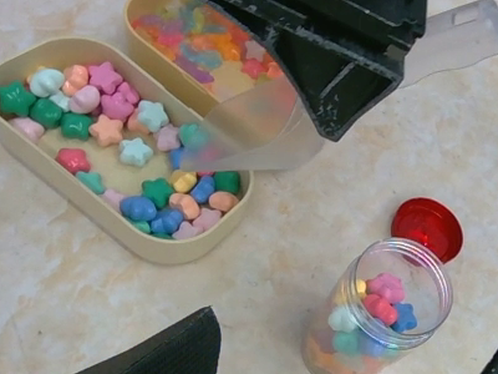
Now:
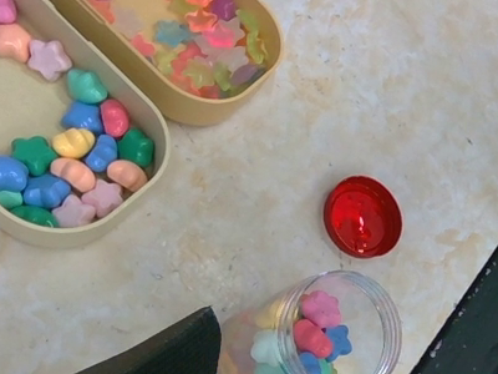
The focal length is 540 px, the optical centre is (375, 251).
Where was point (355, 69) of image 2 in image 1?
[410, 116]
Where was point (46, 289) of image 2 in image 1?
[169, 294]
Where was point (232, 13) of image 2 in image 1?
hidden
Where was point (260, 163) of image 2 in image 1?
[333, 194]
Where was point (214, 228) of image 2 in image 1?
[298, 245]
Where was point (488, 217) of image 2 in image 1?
out of view
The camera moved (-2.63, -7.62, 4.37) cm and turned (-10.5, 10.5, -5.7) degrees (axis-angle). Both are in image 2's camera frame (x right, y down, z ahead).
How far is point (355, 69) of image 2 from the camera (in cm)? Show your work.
In image 1: (410, 116)
Lens distortion: small
With the camera's turn undone = (410, 116) rotated by (10.5, -10.5, 5.7) degrees = (329, 3)
Shift in y = 3 - 69 = -66 px
Pixels from centre = 3 - 251 = -248 px
Depth = (focal length × move down - pixels from centre × move ahead) / shift = (540 × (-7.62) - (-248) × 4.37) / (-66) = (-4114.8 - (-1083.76)) / (-66) = -3031.04 / (-66) = 45.9 cm
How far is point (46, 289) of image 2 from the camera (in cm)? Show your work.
In image 1: (169, 294)
Lens distortion: small
With the camera's turn undone = (169, 294) rotated by (10.5, -10.5, 5.7) degrees = (45, 166)
Shift in y = 166 - 289 = -123 px
Pixels from centre = 166 - 251 = -85 px
Depth = (focal length × move down - pixels from centre × move ahead) / shift = (540 × (-7.62) - (-85) × 4.37) / (-123) = (-4114.8 - (-371.45)) / (-123) = -3743.35 / (-123) = 30.4 cm
